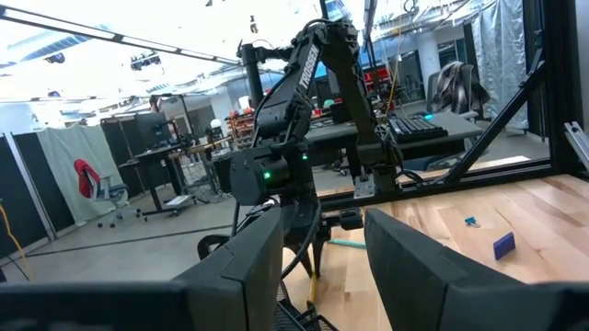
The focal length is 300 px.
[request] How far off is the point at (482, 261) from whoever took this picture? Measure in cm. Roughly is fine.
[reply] 40 centimetres
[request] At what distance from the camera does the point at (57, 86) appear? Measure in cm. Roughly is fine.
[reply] 415 centimetres
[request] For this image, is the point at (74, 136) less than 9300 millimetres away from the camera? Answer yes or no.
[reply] yes
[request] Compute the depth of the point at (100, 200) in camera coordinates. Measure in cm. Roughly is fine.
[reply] 399 centimetres
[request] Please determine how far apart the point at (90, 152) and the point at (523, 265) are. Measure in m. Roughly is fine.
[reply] 4.67 metres
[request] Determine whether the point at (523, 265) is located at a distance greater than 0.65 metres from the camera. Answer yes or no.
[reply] no
